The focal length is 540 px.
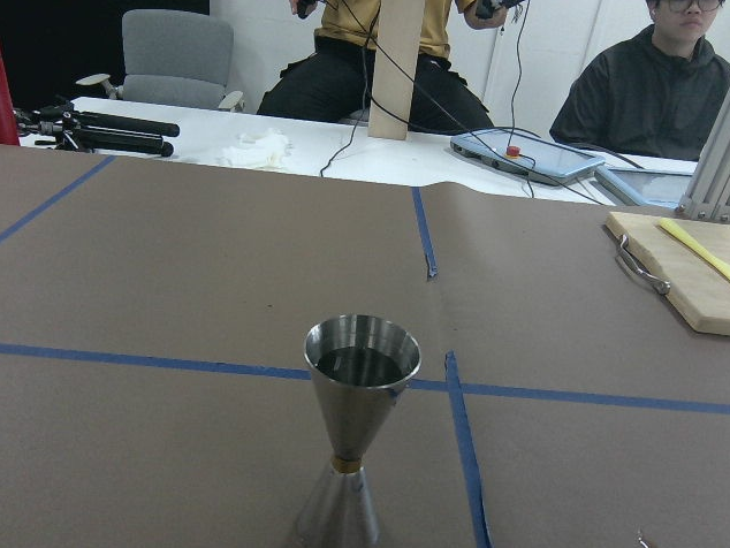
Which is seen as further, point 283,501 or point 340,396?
point 283,501

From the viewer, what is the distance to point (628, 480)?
0.32 m

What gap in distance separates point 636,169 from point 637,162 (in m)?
0.19

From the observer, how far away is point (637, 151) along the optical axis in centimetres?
164.0

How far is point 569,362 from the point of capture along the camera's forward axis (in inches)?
16.50

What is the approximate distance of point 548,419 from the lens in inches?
14.18

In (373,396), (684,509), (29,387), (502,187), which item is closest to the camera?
(373,396)

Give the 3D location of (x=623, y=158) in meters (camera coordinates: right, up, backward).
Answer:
(0.614, 0.275, -1.272)

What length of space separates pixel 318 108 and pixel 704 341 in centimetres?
116.3

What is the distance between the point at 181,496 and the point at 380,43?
1.12 metres

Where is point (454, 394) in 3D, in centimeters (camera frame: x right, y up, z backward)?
(6.2, -8.4, -37.2)

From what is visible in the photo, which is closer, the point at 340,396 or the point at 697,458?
the point at 340,396

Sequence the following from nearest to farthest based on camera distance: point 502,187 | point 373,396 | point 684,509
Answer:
point 373,396 < point 684,509 < point 502,187

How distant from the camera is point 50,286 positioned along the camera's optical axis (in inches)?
17.14

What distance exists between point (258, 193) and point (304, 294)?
22.8 cm

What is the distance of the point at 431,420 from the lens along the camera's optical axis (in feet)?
1.14

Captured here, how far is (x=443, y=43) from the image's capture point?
64.62 inches

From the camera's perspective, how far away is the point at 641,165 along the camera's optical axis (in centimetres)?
129.9

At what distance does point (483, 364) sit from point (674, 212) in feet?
1.57

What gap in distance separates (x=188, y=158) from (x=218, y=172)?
0.38 m

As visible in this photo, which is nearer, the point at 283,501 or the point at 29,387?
the point at 283,501

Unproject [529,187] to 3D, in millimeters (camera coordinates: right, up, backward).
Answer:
(334, 177, -1091)

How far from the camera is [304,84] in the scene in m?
1.44
